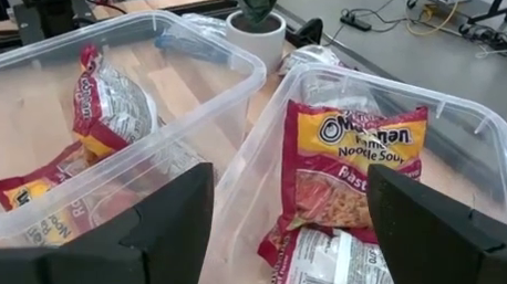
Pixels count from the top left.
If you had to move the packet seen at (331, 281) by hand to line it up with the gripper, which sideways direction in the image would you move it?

left

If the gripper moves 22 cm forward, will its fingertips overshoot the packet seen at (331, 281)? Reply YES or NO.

YES

